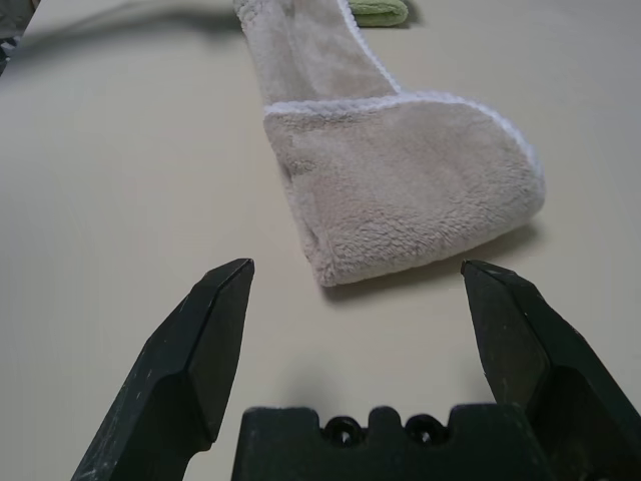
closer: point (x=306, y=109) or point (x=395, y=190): Point (x=395, y=190)
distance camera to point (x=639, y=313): 20.0 centimeters
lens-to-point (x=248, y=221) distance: 23.1 centimeters
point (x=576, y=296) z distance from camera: 20.5 centimeters
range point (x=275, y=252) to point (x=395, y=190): 7.2 centimeters
